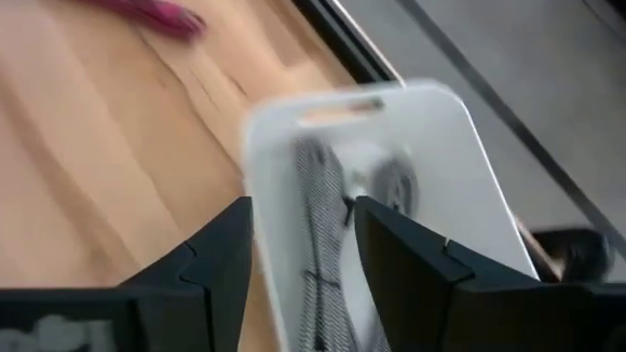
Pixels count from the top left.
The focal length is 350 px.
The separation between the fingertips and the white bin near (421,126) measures 159 mm.
